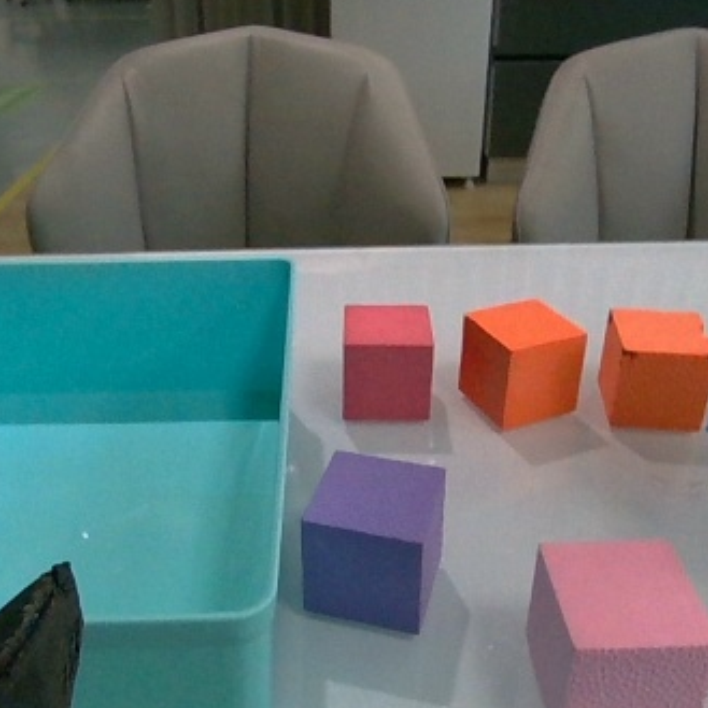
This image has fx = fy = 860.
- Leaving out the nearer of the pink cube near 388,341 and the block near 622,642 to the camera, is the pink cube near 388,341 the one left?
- Yes.
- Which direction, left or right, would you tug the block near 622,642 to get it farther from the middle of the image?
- Right.
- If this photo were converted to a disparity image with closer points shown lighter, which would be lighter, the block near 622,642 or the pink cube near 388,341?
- The block.
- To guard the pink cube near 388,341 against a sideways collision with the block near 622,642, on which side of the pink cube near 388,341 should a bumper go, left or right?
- Right.
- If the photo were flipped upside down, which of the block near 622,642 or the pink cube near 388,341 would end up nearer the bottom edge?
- The pink cube.
